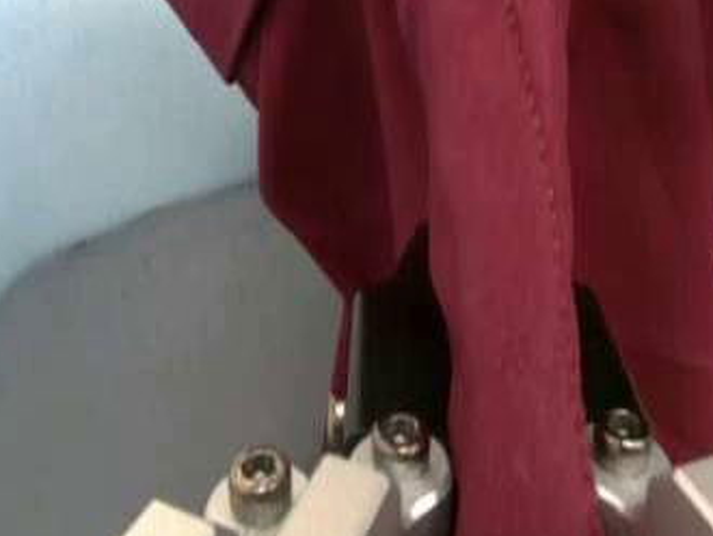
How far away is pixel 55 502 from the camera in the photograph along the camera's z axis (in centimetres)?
62.7

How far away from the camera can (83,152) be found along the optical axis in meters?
0.729

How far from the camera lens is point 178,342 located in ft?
2.229

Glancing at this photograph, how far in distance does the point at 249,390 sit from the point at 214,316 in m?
0.081

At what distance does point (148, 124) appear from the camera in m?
0.718

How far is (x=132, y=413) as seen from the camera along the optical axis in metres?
0.650

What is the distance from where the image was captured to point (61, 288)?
766 mm

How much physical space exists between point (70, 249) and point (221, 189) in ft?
0.585

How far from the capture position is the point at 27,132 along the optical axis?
0.708m

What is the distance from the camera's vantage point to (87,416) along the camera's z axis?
0.666 meters

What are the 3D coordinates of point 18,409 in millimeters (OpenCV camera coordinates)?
(-327, 103, 696)

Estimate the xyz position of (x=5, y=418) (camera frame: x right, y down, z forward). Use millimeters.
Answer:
(-340, 109, 697)

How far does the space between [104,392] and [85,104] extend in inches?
8.28

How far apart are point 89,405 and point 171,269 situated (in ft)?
0.424

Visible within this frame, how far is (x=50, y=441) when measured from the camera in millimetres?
664

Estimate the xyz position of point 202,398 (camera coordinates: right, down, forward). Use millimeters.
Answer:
(-138, 88, 638)
